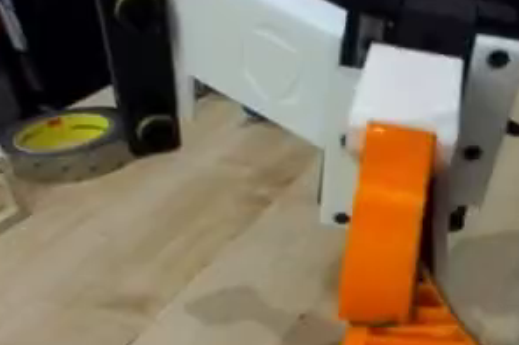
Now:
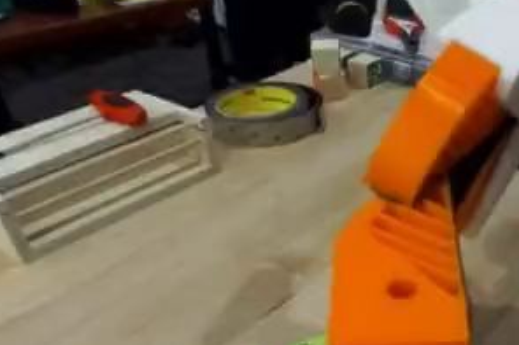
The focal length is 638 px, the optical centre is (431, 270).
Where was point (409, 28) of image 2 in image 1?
hidden
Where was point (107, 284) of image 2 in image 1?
out of view
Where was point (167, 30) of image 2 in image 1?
out of view
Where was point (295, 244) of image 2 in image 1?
[129, 283]
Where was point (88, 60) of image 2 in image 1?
out of view
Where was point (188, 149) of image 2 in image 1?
out of view
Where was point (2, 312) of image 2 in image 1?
out of view
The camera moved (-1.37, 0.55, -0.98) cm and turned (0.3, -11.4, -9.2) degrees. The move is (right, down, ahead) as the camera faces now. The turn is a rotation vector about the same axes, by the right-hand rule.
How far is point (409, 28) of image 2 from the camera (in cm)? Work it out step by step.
In image 1: hidden, so can't triangulate
Depth ≈ 79.6 cm
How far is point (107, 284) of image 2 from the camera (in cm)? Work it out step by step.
In image 1: out of view, so can't triangulate
Depth ≈ 46.1 cm
